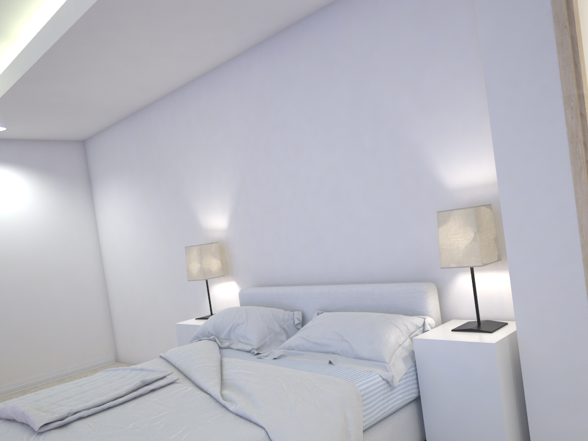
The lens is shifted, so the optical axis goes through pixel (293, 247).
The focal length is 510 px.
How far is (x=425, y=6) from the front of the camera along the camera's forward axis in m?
2.61

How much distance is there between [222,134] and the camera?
392cm

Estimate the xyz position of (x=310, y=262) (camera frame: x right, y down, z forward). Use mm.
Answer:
(114, 96, 3421)

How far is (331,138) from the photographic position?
10.4 ft

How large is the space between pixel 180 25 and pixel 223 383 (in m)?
2.11

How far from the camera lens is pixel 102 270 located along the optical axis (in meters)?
5.71

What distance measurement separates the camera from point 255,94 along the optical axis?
3.60m

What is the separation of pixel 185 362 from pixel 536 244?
72.5 inches

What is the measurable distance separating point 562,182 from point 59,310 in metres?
4.95

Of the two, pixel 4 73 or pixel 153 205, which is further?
pixel 153 205

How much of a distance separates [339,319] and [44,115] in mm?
3391

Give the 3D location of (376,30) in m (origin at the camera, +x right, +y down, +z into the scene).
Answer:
(0.46, -1.21, 2.84)

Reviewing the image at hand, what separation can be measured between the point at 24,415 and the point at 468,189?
90.7 inches

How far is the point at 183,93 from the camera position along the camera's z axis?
421 centimetres

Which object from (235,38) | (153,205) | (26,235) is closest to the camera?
(235,38)

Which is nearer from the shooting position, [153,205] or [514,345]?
[514,345]

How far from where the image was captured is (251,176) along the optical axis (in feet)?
12.3

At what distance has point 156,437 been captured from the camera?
1.84m

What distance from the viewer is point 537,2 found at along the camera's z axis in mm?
1969

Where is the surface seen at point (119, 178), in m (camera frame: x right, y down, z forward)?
(-1.79, -0.70, 5.19)

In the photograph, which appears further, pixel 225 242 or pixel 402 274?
pixel 225 242

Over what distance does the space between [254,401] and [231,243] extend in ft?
6.98

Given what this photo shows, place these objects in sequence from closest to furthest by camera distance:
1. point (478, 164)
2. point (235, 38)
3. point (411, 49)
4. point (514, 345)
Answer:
1. point (514, 345)
2. point (478, 164)
3. point (411, 49)
4. point (235, 38)
